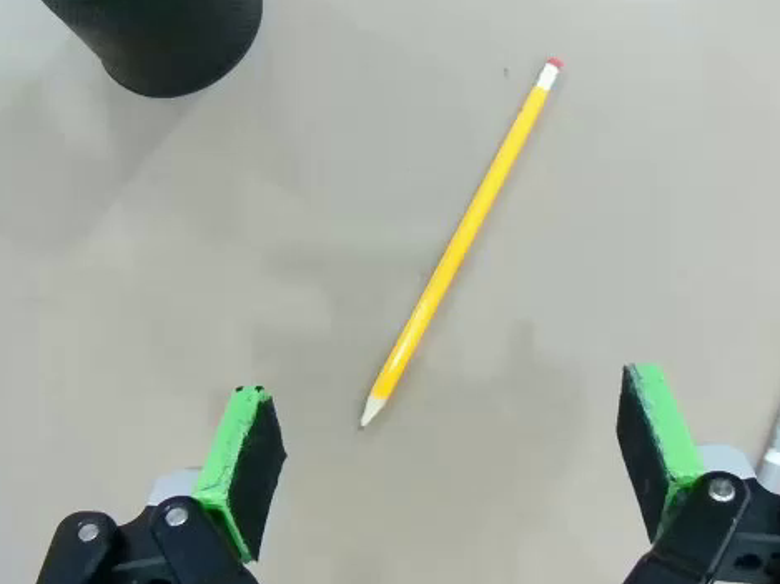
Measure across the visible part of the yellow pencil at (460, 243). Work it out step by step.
Physical span ~ 18.4 cm
Edges: (363, 426), (558, 61)
Apparent span = sqrt((558 - 363)**2 + (426 - 61)**2) = 414 px
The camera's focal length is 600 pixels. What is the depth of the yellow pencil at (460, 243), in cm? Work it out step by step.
Depth = focal length * physical span / apparent span = 600 * 18.4 / 414 = 26.7 cm
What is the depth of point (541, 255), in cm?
25.9
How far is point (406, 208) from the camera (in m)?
0.253
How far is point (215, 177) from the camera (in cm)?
24.2
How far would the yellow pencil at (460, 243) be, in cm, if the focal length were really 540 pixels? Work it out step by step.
Depth = focal length * physical span / apparent span = 540 * 18.4 / 414 = 24.0 cm
